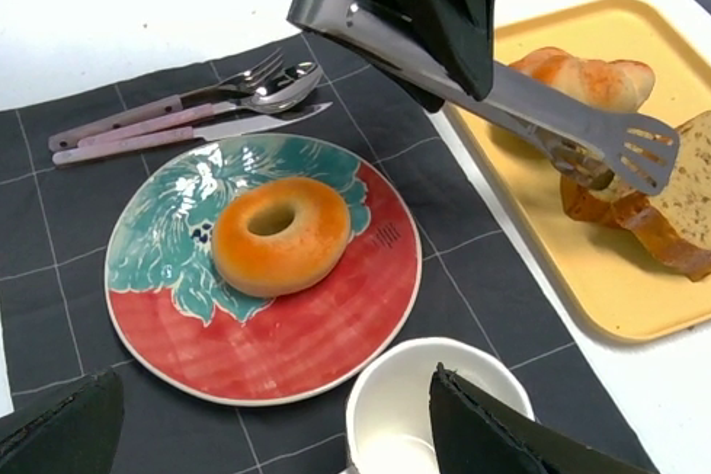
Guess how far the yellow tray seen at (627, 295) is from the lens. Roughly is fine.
~40 centimetres

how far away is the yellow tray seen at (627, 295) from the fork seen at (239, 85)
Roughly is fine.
~34 centimetres

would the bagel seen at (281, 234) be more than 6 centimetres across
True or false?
true

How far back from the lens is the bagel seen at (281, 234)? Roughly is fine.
~37 centimetres

